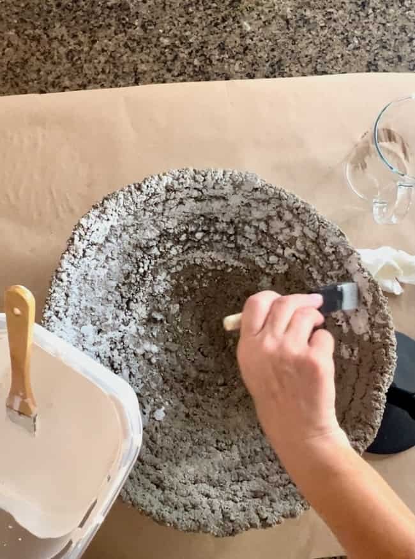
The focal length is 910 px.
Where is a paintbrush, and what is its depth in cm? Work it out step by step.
Location: (21, 355)
Endpoints: (18, 285), (29, 432)
Size in the image = √((29 - 18)² + (432 - 285)²) = 147 px
Actual size ≈ 14.0 cm
Distance = focal length · actual size / size in the image = 910 · 14.0 / 147 = 86.7 cm
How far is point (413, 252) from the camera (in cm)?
110.4
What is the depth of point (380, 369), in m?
0.923
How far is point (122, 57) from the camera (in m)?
1.202
